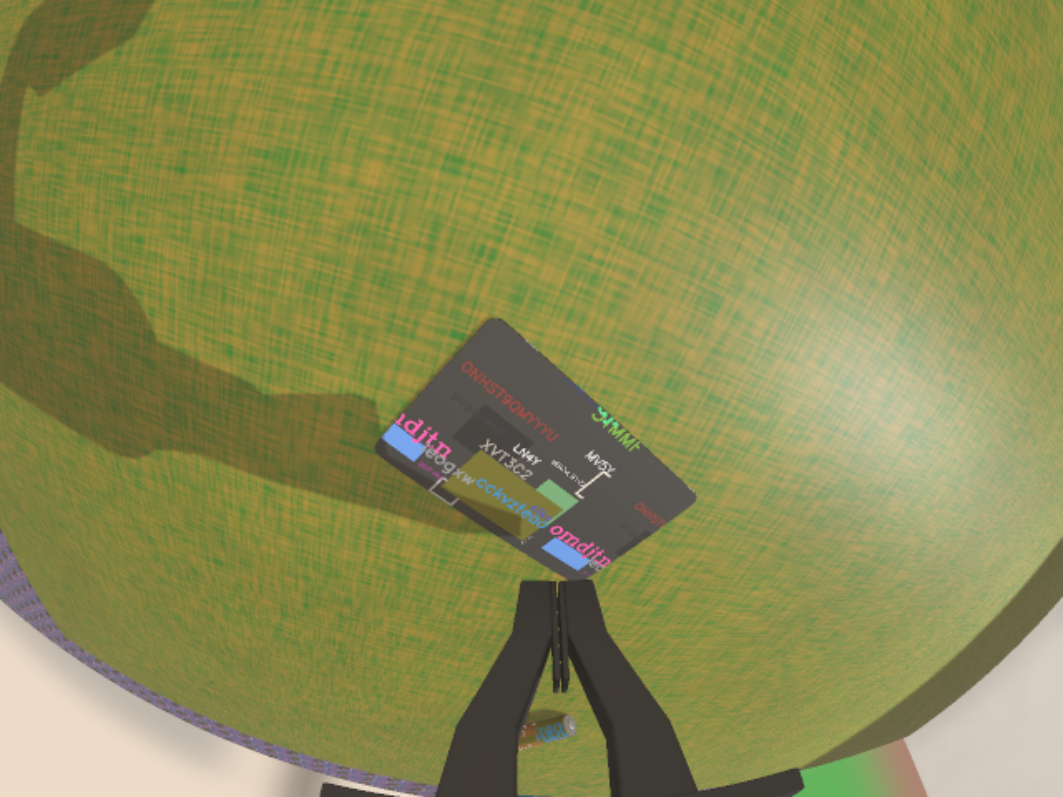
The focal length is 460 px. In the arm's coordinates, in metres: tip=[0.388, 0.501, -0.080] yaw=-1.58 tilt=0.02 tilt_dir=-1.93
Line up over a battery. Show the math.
Battery: at (547, 731)
Spot straight below the gripper: (553, 544)
Error right in the picture ≈ 0.003 m
Error up in the picture ≈ -0.146 m
Picture right, in the arm's axes = (cos(yaw), sin(yaw)) = (cos(-1.58), sin(-1.58)) = (-0.009, -1.000)
Picture up, in the arm's axes = (-sin(yaw), cos(yaw)) = (1.000, -0.009)
Move = error right × picture right + error up × picture up = 0.003 × (-0.009, -1.000) + (-0.146) × (1.000, -0.009) = (-0.146, -0.002) m
Goal = tip + move = (0.388, 0.501) + (-0.146, -0.002) = (0.242, 0.499) m
Distance to move = √((-0.146)² + (-0.002)²) = 0.146 m
Lined up already (within 0.02 m)? 0.146 ≥ 0.02, so no
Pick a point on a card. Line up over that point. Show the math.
Card: at (532, 457)
Spot straight below the gripper: (553, 544)
Error right in the picture ≈ -0.007 m
Error up in the picture ≈ 0.035 m
Picture right, in the arm's axes = (cos(yaw), sin(yaw)) = (cos(-1.58), sin(-1.58)) = (-0.009, -1.000)
Picture up, in the arm's axes = (-sin(yaw), cos(yaw)) = (1.000, -0.009)
Move = error right × picture right + error up × picture up = -0.007 × (-0.009, -1.000) + 0.035 × (1.000, -0.009) = (0.035, 0.007) m
Goal = tip + move = (0.388, 0.501) + (0.035, 0.007) = (0.423, 0.508) m
Distance to move = √(0.035² + 0.007²) = 0.036 m
Lined up already (within 0.02 m)? 0.036 ≥ 0.02, so no
